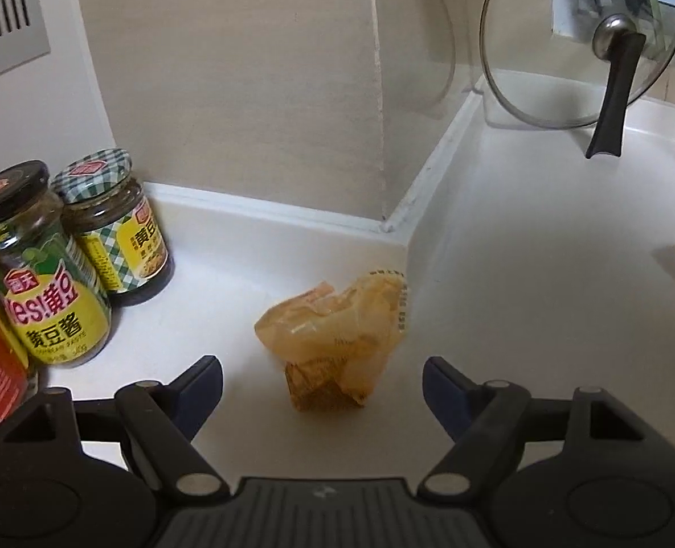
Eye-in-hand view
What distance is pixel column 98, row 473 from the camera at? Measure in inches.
Looks like 2.3 in.
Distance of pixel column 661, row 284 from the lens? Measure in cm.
Somewhere near 25.2 cm.
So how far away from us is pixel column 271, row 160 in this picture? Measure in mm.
I'd say 239 mm.
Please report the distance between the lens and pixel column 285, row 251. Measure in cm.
I'd estimate 26.2 cm.
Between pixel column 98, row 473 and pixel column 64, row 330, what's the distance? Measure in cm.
My estimate is 19.7 cm.
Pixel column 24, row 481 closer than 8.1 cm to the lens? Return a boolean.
True
